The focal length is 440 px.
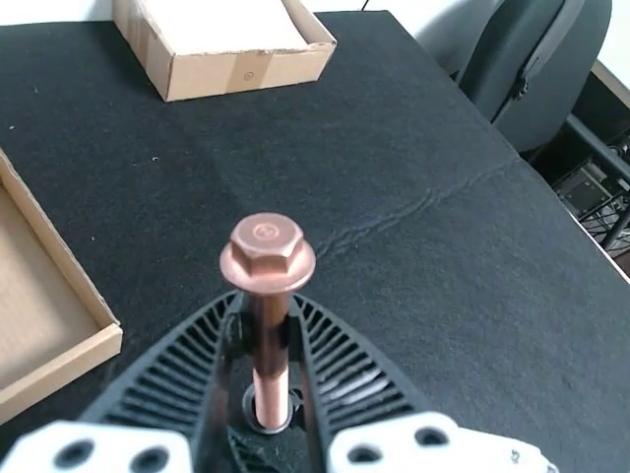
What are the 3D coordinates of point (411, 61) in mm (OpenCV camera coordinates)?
(152, -271, 700)

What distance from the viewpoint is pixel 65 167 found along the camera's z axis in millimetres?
356

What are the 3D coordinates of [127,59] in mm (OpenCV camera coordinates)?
(-197, -183, 470)

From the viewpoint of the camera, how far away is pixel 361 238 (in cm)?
41.0

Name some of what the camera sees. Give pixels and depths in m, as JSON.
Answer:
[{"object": "office chair", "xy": [536, 58], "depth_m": 0.774}, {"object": "copper bolt", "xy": [268, 259], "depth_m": 0.100}]

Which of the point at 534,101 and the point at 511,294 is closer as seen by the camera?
the point at 511,294

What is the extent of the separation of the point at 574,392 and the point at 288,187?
31.0 centimetres

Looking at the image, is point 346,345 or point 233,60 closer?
point 346,345

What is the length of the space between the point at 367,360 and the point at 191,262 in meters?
0.260

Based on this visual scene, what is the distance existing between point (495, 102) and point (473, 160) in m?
0.300

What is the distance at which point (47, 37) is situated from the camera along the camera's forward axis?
449mm

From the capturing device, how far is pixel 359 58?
64.9cm

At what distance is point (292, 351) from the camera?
0.370ft

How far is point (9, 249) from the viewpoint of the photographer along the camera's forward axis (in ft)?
0.968

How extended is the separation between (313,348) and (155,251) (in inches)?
10.25

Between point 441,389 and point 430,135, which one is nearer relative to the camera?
point 441,389

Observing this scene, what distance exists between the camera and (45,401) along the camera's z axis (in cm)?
25.0

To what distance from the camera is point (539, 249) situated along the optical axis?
0.504m
